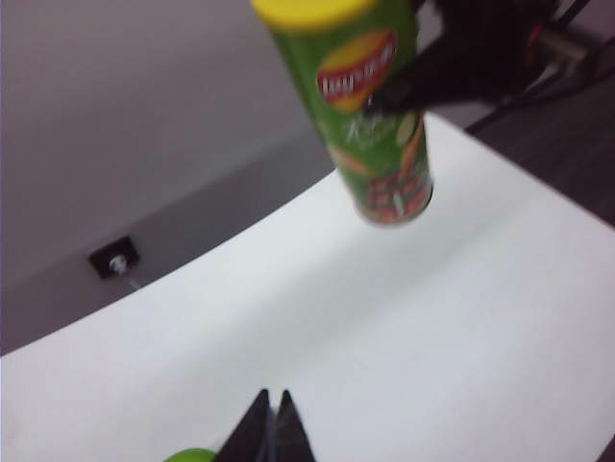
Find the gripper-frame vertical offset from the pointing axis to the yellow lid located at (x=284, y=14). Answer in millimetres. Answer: 69 mm up
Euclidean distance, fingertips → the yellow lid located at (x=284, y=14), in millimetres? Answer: 164 mm
